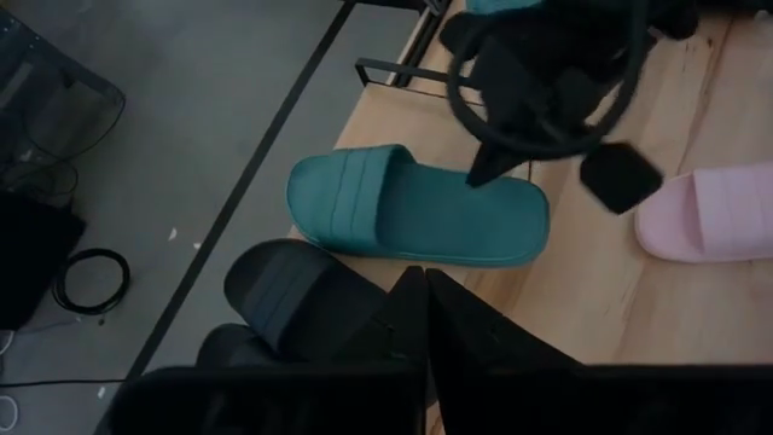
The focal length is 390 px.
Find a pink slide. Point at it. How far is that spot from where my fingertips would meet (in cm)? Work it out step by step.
Where the fingertips would meet: pixel (425, 289), depth ≈ 11.0 cm
Pink slide: pixel (704, 221), depth ≈ 39.5 cm
Forward = object depth - fingertip depth = 39.5 - 11.0 = 28.5 cm
Right of the fingertips ≈ 31.2 cm
Down from the fingertips ≈ -1.9 cm
Total distance = sqrt(forward^2 + right^2 + down^2) = sqrt(28.5^2 + 31.2^2 + (-1.9)^2) = 42.3 cm
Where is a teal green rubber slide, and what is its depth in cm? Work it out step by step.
Pixel: (412, 219)
Edge pixels: (286, 192), (547, 215)
Size in pixels = sqrt((547 - 286)^2 + (215 - 192)^2) = 262 px
Actual size ≈ 24.4 cm
Depth = focal length * actual size / size in pixels = 390 * 24.4 / 262 = 36.3 cm
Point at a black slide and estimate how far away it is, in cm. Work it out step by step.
Pixel: (304, 301)
Edge pixels: (259, 335), (333, 257)
Size in pixels = sqrt((333 - 259)^2 + (335 - 257)^2) = 108 px
Actual size ≈ 9.3 cm
Depth = focal length * actual size / size in pixels = 390 * 9.3 / 108 = 33.6 cm
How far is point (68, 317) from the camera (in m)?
1.791
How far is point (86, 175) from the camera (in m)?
2.102
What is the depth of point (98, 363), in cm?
165.3
